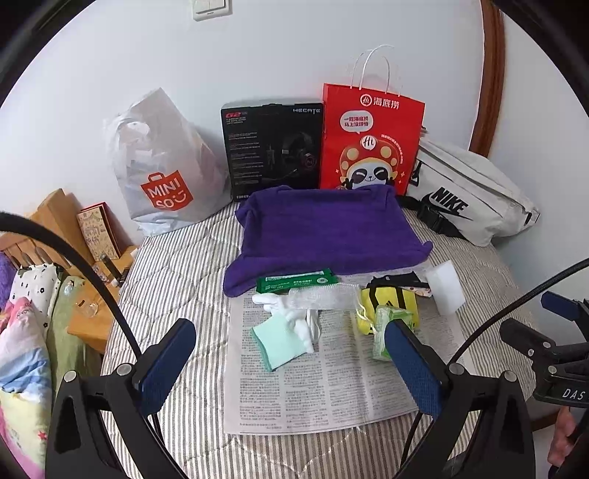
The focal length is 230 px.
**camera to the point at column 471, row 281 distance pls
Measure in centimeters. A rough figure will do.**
It's roughly 36 centimeters from the lens.

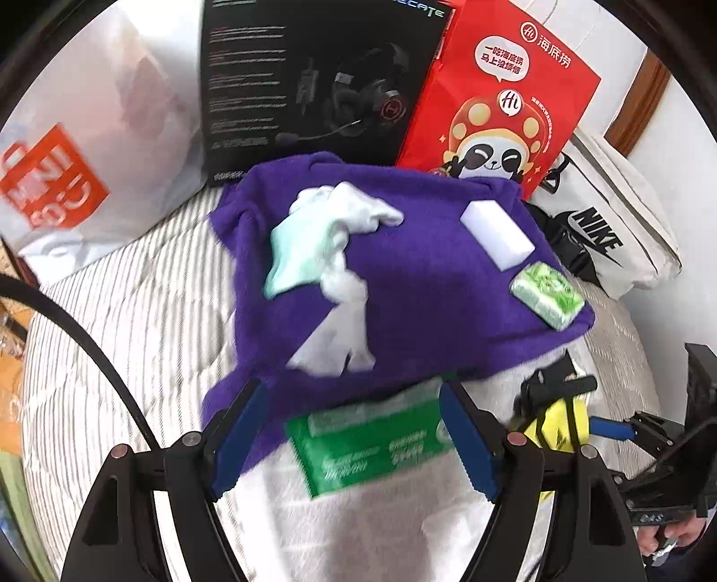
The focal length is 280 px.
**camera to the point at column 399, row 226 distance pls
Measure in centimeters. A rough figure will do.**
It's roughly 26 centimeters from the lens.

